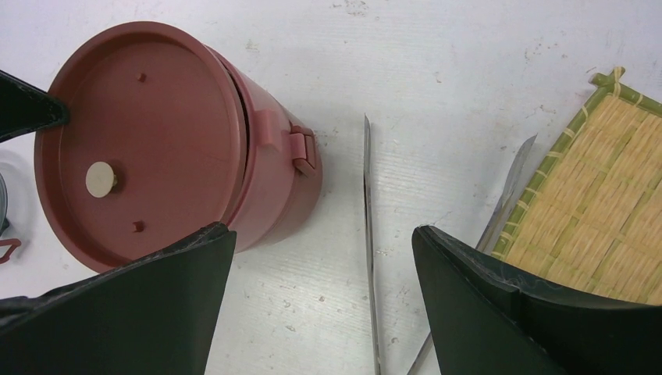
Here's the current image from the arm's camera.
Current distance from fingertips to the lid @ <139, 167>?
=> 12.4 centimeters in a straight line.
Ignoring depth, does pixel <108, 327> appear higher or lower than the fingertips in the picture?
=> Pixel <108, 327> is lower in the picture.
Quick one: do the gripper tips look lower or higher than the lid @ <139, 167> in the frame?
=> The gripper tips are lower in the frame.
